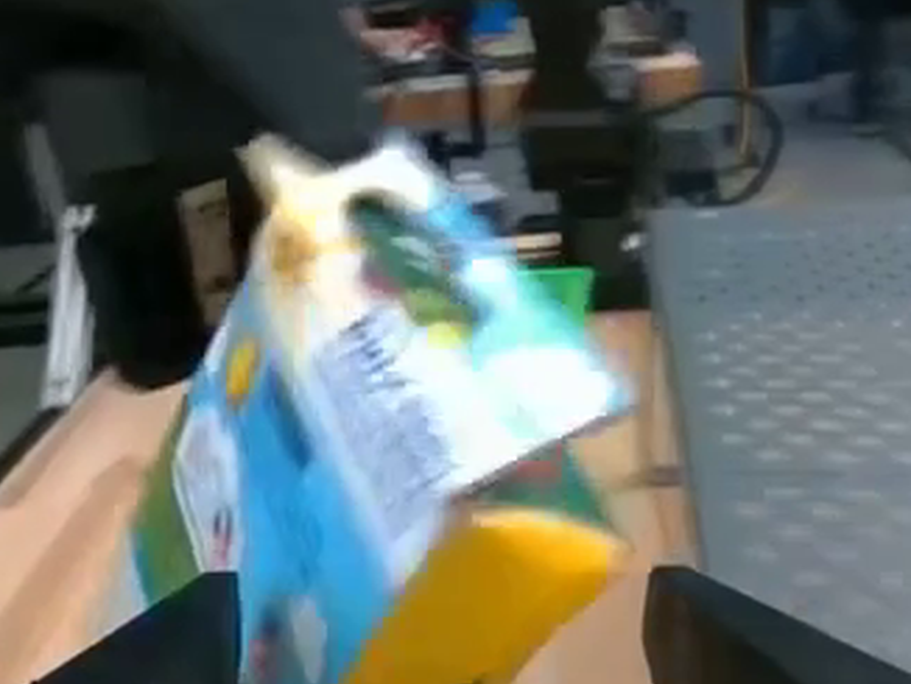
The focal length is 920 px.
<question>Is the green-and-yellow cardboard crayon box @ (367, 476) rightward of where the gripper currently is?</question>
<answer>No.</answer>
